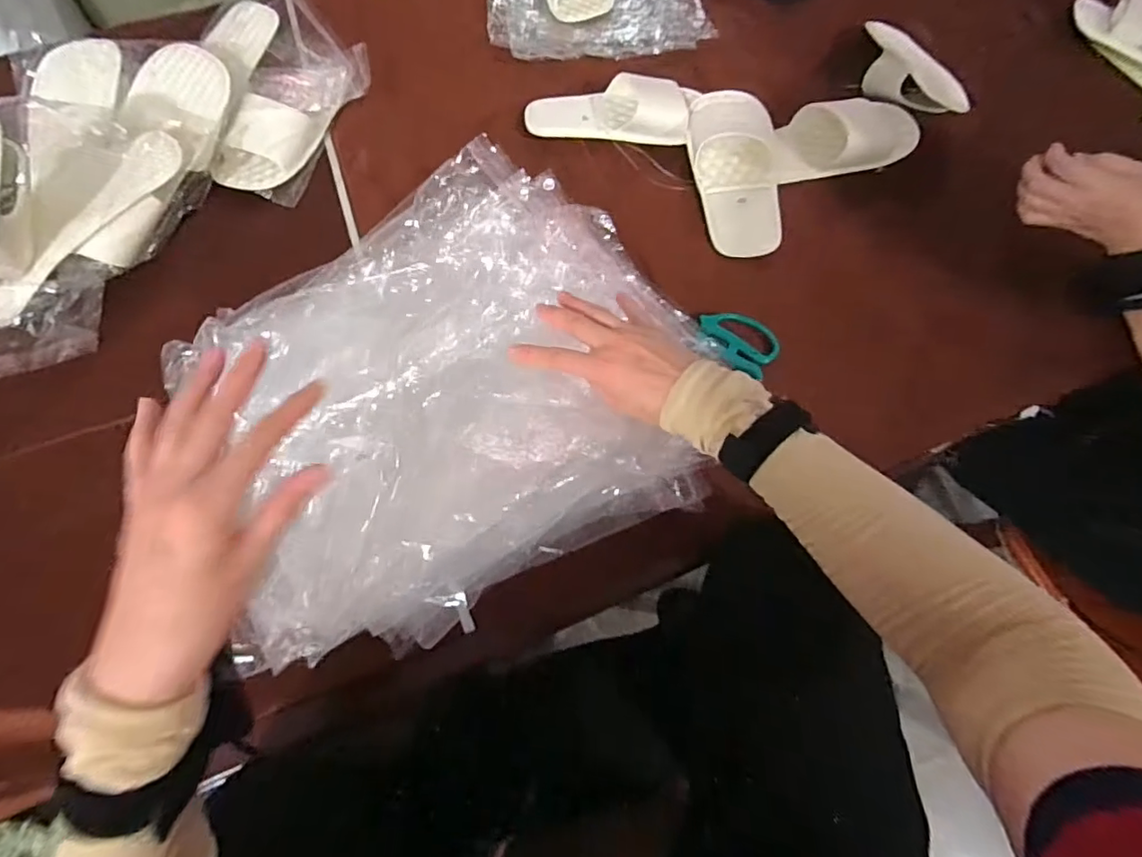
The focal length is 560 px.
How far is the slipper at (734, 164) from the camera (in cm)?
66.6
